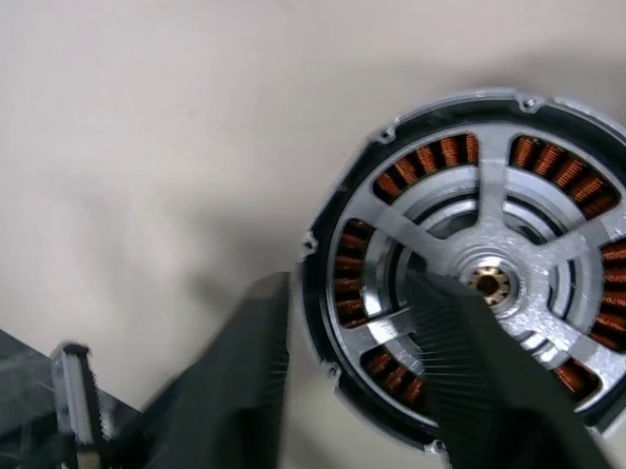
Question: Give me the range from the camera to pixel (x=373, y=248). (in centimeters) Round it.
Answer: 10 centimeters.

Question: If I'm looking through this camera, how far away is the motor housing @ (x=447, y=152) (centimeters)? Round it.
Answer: 10 centimeters.

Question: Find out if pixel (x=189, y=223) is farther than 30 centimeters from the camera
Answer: Nope.

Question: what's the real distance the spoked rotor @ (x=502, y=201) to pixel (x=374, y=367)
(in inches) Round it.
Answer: 2 inches.

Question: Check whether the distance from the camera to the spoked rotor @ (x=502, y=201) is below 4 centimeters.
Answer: Nope.

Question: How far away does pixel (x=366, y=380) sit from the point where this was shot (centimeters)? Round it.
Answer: 10 centimeters.

